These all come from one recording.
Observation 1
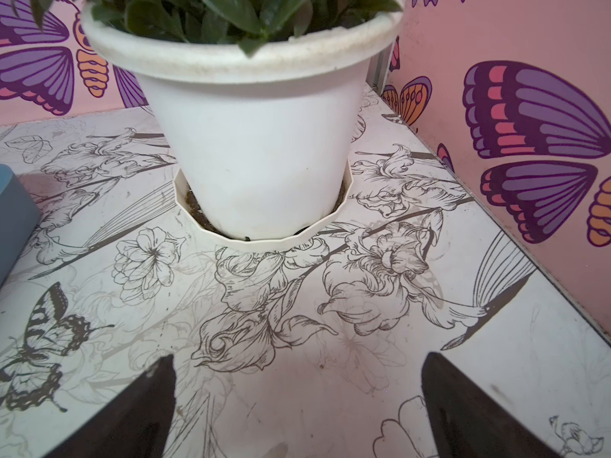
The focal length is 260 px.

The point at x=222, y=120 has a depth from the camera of 12.1 centimetres.
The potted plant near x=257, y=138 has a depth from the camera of 13.0 centimetres.
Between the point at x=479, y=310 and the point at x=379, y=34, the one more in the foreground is the point at x=379, y=34.
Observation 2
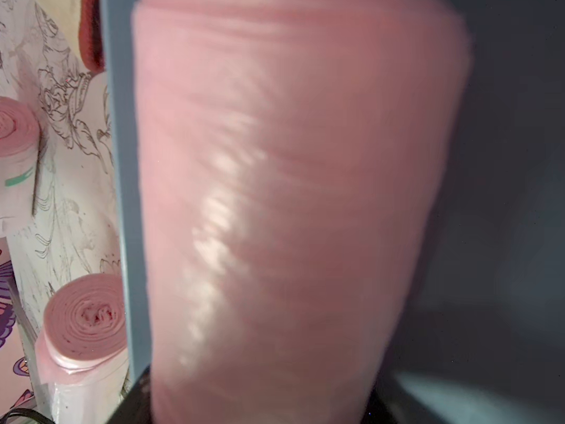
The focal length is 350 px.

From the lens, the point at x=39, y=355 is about 17.5 centimetres away.
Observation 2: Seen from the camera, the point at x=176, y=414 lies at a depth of 6.6 centimetres.
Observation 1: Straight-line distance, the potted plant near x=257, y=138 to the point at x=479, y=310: 18.5 centimetres.
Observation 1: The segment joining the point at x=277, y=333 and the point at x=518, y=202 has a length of 26.6 centimetres.
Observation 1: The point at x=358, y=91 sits 14.2 centimetres from the camera.
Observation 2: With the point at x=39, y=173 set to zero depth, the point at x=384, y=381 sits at -17.2 centimetres.
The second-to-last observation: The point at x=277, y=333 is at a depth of 17.3 centimetres.
